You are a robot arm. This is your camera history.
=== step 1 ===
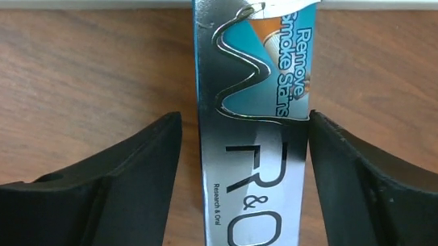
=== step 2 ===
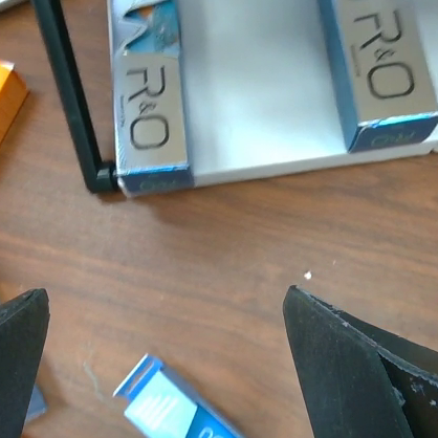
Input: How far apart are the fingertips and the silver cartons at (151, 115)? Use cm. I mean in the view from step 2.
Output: Looks like 15.9 centimetres.
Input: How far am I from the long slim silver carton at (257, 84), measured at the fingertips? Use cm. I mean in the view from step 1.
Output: About 3.1 centimetres from the long slim silver carton at (257, 84).
